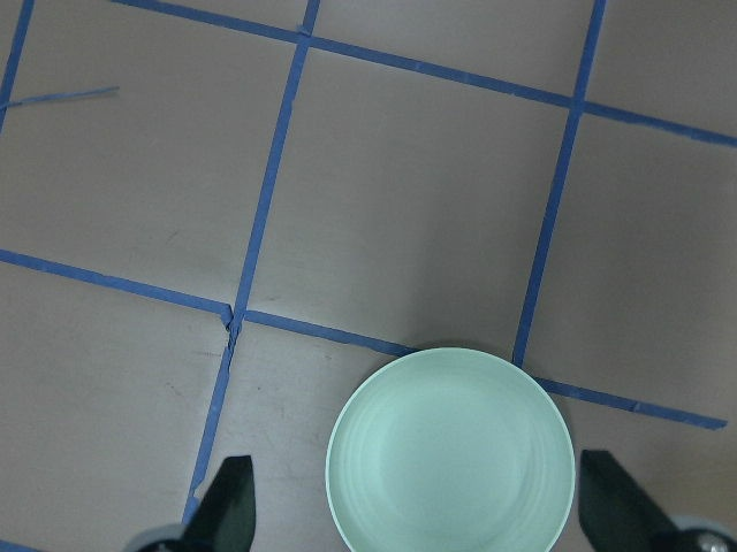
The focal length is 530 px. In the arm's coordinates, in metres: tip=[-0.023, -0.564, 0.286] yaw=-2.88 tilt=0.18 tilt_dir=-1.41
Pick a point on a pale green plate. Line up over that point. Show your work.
Pale green plate: at (451, 451)
Where the gripper would land: (384, 372)
Offset right in the picture ~ 0.057 m
Offset up in the picture ~ -0.070 m
Picture right, in the arm's axes = (cos(yaw), sin(yaw)) = (cos(-2.88), sin(-2.88)) = (-0.966, -0.259)
Picture up, in the arm's axes = (-sin(yaw), cos(yaw)) = (0.259, -0.966)
Move = offset right * picture right + offset up * picture up = 0.057 * (-0.966, -0.259) + (-0.070) * (0.259, -0.966) = (-0.073, 0.053) m
Goal = tip + move = (-0.023, -0.564) + (-0.073, 0.053) = (-0.096, -0.511) m
Distance to move = sqrt((-0.073)**2 + 0.053**2) = 0.090 m
Already lined up (within 0.02 m)? 0.090 >= 0.02, so no
